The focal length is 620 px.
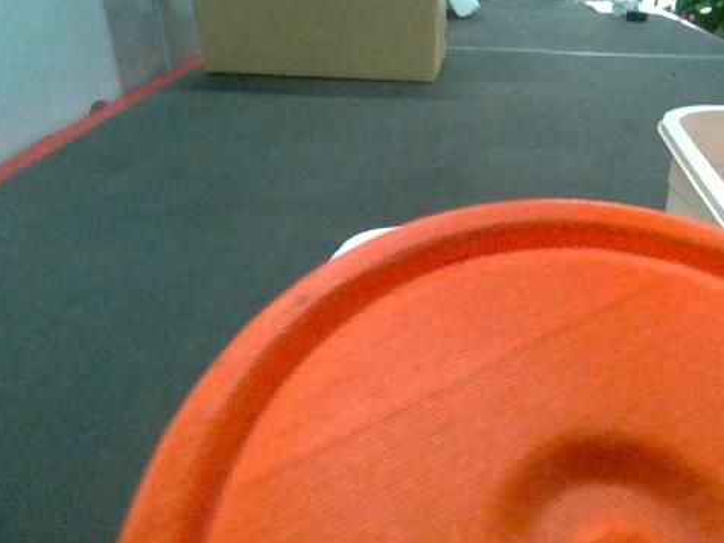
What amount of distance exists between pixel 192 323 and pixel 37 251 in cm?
22.5

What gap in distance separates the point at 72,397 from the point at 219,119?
0.638 meters

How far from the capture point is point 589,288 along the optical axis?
83 millimetres

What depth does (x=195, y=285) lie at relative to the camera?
1.853 feet

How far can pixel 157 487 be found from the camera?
0.073m

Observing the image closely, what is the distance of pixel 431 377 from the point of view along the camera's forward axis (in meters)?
0.078

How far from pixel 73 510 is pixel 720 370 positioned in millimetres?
376

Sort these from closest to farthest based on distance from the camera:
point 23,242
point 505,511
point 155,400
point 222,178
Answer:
point 505,511 → point 155,400 → point 23,242 → point 222,178

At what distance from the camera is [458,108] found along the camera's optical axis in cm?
101.0

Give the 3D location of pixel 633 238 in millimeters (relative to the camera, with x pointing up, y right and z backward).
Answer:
(5, 40, -88)

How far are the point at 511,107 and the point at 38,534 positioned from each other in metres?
0.897

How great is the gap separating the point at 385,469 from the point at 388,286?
0.087ft

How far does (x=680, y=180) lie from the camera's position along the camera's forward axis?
42.3 centimetres

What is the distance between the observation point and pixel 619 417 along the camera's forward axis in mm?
73

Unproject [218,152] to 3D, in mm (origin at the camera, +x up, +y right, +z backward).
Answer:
(162, -194, -859)

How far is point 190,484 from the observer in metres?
0.073

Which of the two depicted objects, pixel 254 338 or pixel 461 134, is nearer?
pixel 254 338

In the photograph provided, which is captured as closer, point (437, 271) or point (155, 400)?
point (437, 271)

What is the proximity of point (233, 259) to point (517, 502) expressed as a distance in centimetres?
55.1

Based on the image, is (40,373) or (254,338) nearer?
(254,338)

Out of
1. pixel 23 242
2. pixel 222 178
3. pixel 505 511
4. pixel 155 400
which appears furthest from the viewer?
pixel 222 178

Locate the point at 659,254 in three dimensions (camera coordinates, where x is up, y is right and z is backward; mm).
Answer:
(2, 43, -86)

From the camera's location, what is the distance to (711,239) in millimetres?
84
